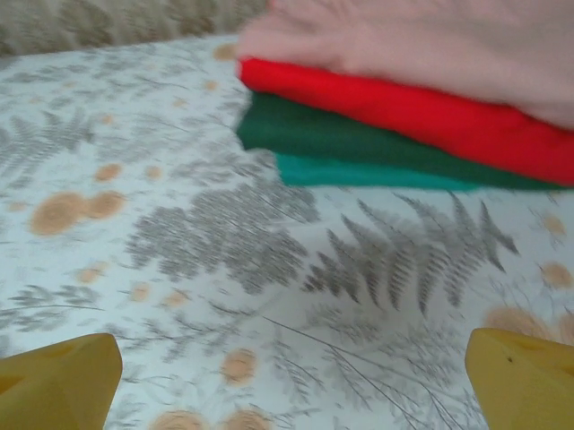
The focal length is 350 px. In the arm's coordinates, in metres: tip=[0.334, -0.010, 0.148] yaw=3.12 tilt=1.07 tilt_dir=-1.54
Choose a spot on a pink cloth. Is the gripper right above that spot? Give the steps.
Pink cloth: at (493, 51)
Going straight down, the gripper lands at: (312, 412)
Offset right in the image ≈ 0.125 m
Offset up in the image ≈ 0.180 m
Image right, in the arm's axes = (cos(yaw), sin(yaw)) = (cos(3.12), sin(3.12)) = (-1.000, 0.022)
Image up, in the arm's axes = (-sin(yaw), cos(yaw)) = (-0.022, -1.000)
Move = offset right · image right + offset up · image up = 0.125 · (-1.000, 0.022) + 0.180 · (-0.022, -1.000) = (-0.129, -0.177) m
Target = tip + move = (0.334, -0.010) + (-0.129, -0.177) = (0.205, -0.187) m
Distance to move = √((-0.129)² + (-0.177)²) = 0.219 m
Lined up (within 0.02 m)? 0.219 ≥ 0.02, so no
